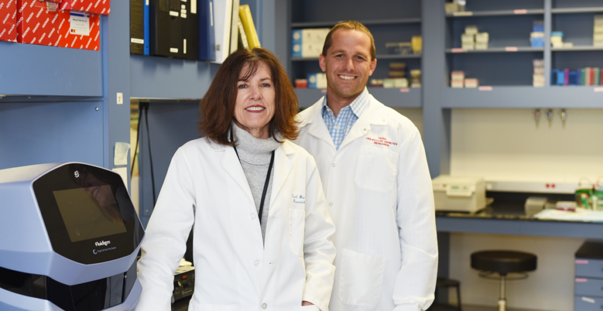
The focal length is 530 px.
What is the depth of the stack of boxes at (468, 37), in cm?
436.3
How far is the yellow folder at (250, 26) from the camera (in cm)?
218.4
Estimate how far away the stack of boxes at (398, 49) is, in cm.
469.5
